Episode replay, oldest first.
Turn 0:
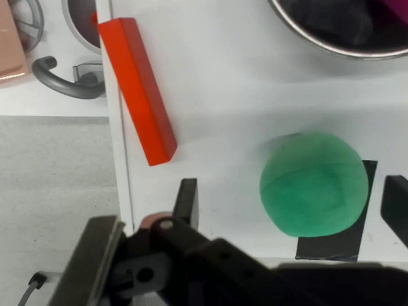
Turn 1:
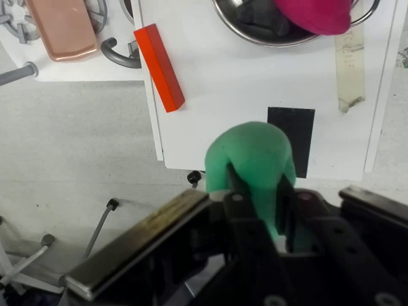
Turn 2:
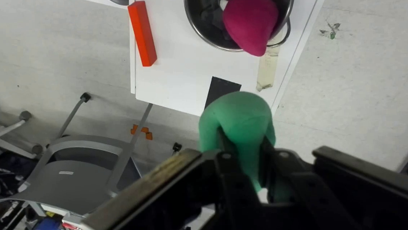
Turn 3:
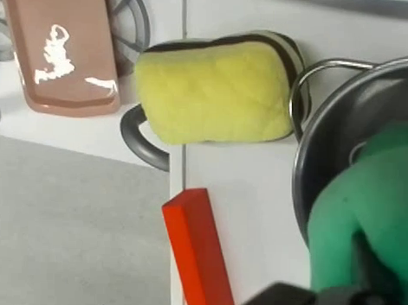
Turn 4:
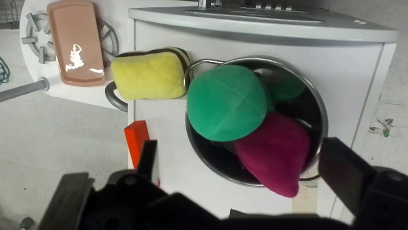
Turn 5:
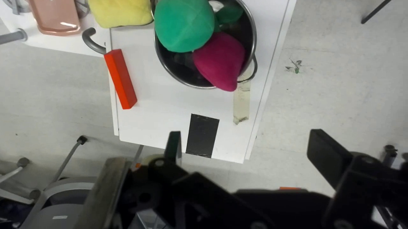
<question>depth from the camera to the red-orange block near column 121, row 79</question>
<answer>about 0.351 m</answer>
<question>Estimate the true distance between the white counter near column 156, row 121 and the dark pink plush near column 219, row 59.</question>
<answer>about 0.193 m</answer>
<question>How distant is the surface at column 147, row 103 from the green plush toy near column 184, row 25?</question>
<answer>about 0.196 m</answer>
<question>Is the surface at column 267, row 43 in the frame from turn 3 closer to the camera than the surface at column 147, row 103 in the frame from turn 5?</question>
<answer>yes</answer>
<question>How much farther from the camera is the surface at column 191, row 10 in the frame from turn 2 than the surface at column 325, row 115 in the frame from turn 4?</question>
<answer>0.077 m</answer>
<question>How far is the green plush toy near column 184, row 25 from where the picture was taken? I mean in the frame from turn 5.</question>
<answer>about 0.225 m</answer>
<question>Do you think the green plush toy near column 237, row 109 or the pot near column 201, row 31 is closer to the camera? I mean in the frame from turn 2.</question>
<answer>the green plush toy</answer>
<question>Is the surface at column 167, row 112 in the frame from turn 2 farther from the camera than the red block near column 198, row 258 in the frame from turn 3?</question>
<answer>yes</answer>
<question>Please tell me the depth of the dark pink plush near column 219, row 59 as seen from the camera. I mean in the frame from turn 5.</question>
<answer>about 0.262 m</answer>
